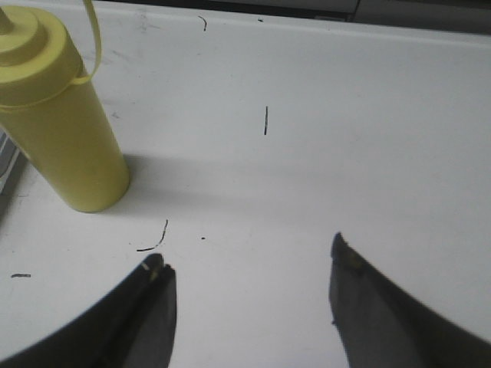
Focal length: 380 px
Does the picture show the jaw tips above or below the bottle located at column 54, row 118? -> below
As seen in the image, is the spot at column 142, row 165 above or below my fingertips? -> above
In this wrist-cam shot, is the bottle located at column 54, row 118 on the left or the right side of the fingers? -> left
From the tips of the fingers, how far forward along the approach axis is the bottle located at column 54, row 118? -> 12.5 cm
